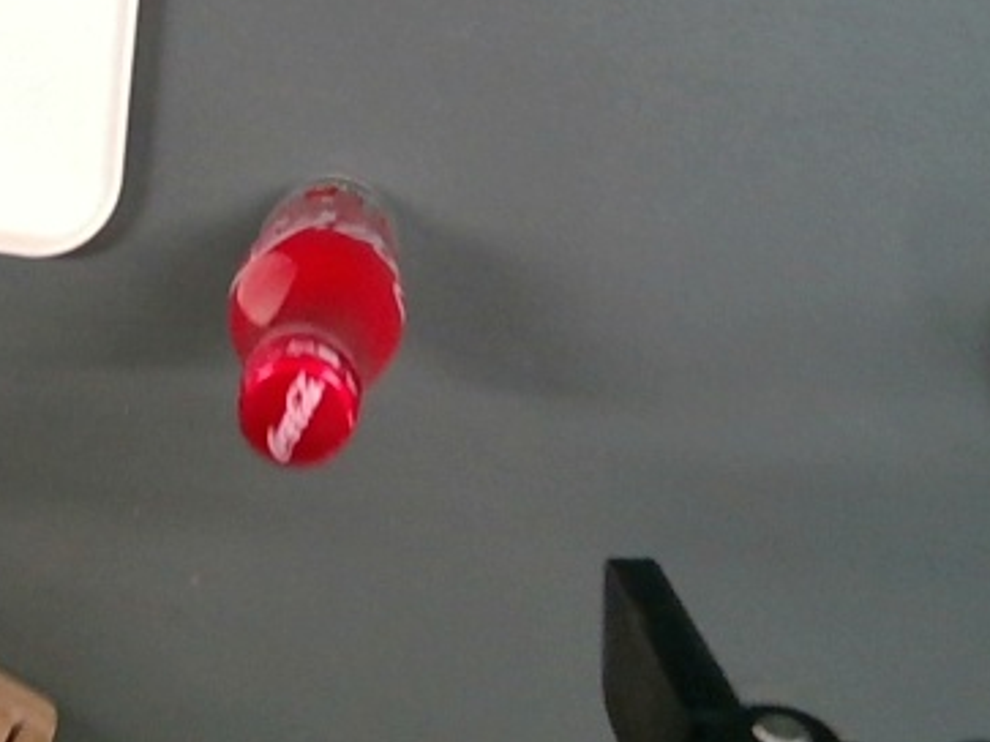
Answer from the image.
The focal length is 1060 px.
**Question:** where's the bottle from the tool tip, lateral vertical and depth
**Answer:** 0.1 cm right, 1.6 cm up, 11.8 cm forward

